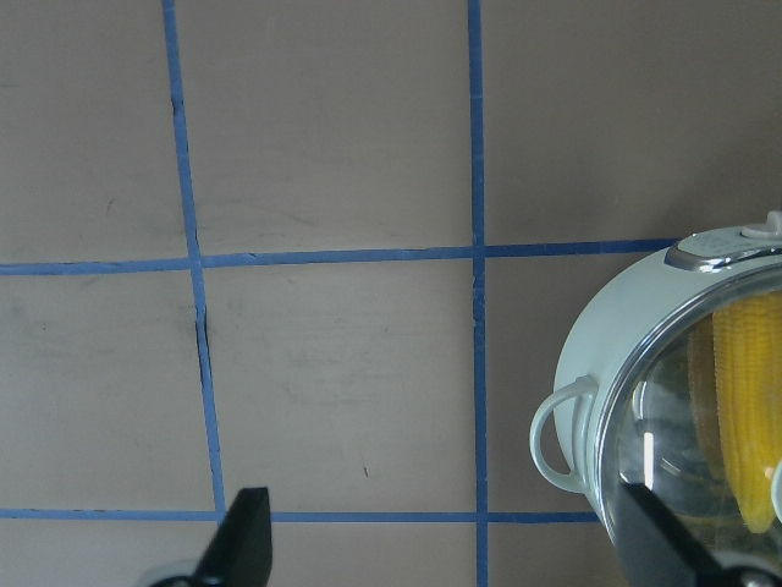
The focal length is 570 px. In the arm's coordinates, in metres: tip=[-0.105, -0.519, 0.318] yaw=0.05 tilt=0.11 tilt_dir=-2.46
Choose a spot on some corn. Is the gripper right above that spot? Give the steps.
Corn: pixel (748, 327)
Going straight down, the gripper lands at: (441, 300)
Gap right in the picture ≈ 0.201 m
Gap up in the picture ≈ 0.000 m
Picture right, in the arm's axes = (cos(yaw), sin(yaw)) = (cos(0.05), sin(0.05)) = (0.999, 0.050)
Picture up, in the arm's axes = (-sin(yaw), cos(yaw)) = (-0.050, 0.999)
Move = gap right × picture right + gap up × picture up = 0.201 × (0.999, 0.050) + 0.000 × (-0.050, 0.999) = (0.201, 0.010) m
Target = tip + move = (-0.105, -0.519) + (0.201, 0.010) = (0.096, -0.509) m
Distance to move = √(0.201² + 0.010²) = 0.201 m
Lined up (within 0.02 m)? 0.201 ≥ 0.02, so no
